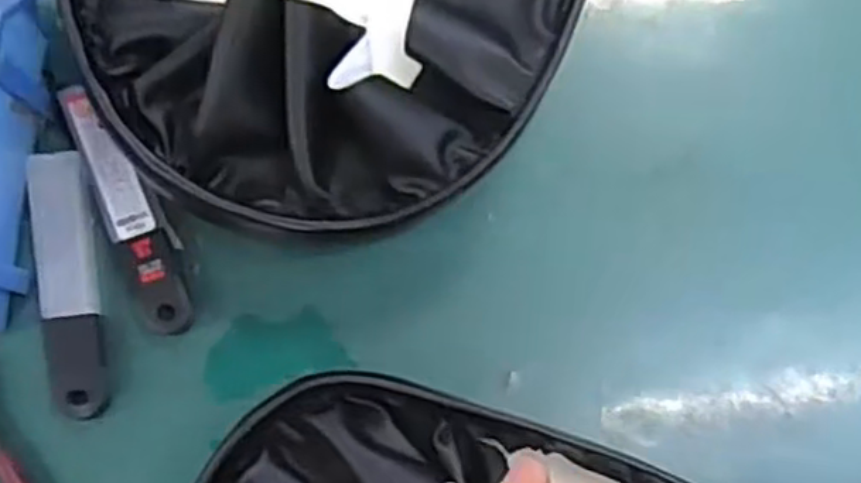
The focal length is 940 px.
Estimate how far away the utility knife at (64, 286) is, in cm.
45.1
